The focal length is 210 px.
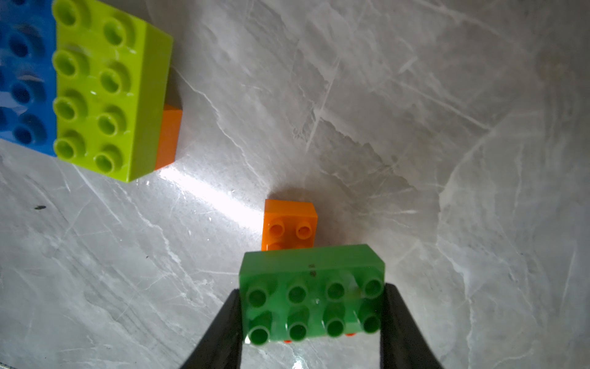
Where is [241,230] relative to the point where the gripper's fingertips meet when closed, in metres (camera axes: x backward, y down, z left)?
(-0.052, -0.020, 0.037)

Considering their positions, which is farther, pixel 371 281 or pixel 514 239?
pixel 514 239

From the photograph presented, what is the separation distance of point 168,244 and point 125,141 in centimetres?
8.7

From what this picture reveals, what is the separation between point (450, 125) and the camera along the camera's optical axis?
12.4 centimetres

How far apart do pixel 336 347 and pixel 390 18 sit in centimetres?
22.9

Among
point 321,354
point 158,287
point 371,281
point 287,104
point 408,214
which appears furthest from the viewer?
point 321,354

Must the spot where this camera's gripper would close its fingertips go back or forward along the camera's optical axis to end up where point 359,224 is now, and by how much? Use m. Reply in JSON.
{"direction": "forward", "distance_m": 0.050}

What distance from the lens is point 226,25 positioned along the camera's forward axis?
109mm

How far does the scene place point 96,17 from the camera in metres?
0.07

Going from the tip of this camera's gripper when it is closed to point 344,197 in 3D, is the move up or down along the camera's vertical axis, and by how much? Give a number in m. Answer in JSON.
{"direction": "up", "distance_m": 0.042}

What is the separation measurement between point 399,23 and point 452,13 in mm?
27

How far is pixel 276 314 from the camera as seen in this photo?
0.09 m

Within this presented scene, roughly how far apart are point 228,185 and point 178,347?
15.7 cm

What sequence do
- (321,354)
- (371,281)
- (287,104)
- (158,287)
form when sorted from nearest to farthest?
(371,281) → (287,104) → (158,287) → (321,354)

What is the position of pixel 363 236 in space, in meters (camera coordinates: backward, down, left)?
(-0.148, 0.035, -0.050)

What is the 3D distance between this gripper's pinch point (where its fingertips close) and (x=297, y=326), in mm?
9

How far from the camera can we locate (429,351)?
6.1 centimetres

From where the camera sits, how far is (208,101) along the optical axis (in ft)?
0.40

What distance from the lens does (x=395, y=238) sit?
0.488ft

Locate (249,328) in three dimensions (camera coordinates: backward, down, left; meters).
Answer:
(-0.084, 0.055, 0.018)

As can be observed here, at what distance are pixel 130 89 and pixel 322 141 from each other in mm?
95

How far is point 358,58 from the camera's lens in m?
0.11

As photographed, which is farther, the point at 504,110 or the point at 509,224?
the point at 509,224

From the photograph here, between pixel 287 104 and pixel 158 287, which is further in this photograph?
pixel 158 287

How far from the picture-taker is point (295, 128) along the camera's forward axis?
126mm

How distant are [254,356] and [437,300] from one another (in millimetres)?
163

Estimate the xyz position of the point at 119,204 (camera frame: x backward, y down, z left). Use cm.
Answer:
(-14.2, 1.3, 11.9)
